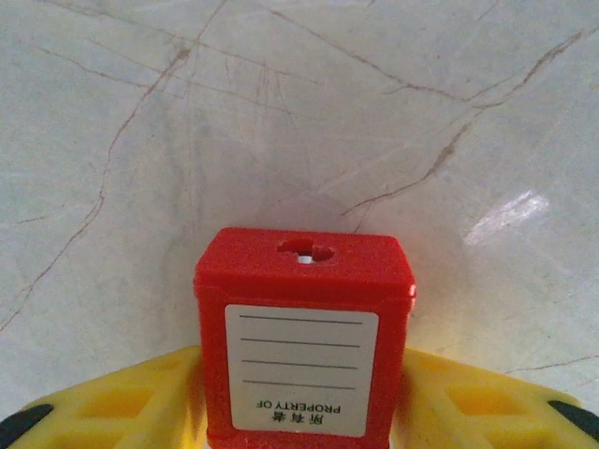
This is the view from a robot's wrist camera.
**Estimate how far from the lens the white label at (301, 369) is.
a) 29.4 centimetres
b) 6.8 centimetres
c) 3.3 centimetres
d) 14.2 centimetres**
b) 6.8 centimetres

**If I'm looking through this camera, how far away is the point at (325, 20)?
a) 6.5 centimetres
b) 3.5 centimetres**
a) 6.5 centimetres

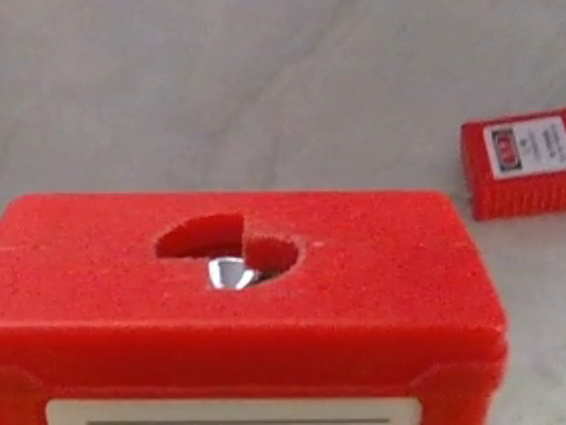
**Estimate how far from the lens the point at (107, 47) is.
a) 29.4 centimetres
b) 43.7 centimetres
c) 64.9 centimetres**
b) 43.7 centimetres

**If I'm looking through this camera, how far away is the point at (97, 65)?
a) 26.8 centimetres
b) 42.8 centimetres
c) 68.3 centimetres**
b) 42.8 centimetres

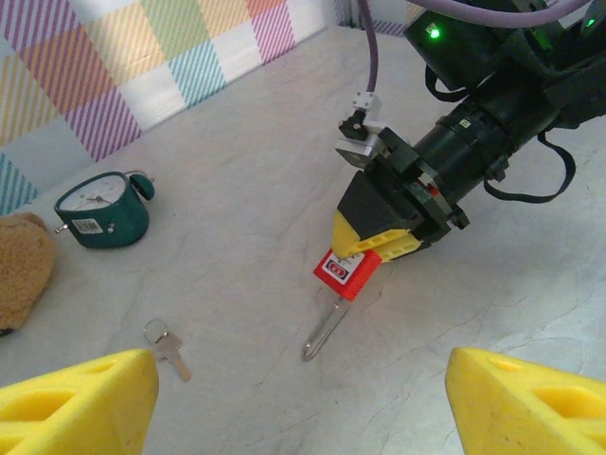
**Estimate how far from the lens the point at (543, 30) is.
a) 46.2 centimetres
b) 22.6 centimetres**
b) 22.6 centimetres

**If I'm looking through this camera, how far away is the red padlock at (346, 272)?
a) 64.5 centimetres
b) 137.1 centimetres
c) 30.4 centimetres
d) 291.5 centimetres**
c) 30.4 centimetres

